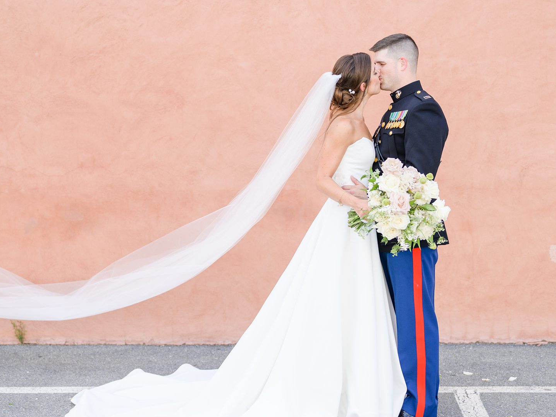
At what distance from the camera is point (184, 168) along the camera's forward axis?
5.01 metres

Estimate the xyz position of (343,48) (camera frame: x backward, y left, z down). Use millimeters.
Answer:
(-4908, -490, -1200)

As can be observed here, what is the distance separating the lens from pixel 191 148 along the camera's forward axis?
500 cm

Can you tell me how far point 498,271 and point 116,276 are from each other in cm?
282

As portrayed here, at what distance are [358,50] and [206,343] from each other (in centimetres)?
251

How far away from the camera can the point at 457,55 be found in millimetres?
4870

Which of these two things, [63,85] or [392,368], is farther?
[63,85]

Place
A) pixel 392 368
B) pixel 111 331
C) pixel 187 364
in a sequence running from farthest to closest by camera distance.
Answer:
pixel 111 331
pixel 187 364
pixel 392 368

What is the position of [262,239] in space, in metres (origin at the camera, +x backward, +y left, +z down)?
(-5.06, 0.12, 0.23)

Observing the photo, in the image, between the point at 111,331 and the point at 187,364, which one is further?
the point at 111,331

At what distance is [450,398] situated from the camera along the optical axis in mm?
4009

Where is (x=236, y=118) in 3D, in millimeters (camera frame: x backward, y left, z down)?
(-4958, 309, -682)

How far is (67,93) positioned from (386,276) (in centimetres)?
281

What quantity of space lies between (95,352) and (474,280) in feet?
9.50

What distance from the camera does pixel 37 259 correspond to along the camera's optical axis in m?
5.09

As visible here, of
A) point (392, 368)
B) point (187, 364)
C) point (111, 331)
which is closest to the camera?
point (392, 368)

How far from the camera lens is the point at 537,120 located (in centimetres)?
490

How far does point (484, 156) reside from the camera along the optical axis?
4936mm

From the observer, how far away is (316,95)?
3.84 meters

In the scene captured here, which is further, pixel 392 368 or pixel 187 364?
pixel 187 364

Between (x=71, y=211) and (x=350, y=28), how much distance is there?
8.29 feet

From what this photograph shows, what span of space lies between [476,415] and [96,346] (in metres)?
2.84

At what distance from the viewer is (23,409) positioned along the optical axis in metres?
3.88
